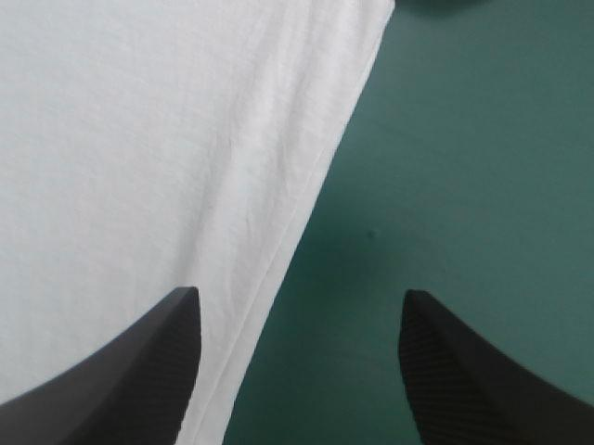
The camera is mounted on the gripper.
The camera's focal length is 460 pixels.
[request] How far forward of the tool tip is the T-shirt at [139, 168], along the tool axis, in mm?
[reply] 106
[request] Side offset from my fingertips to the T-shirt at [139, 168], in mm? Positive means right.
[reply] -76
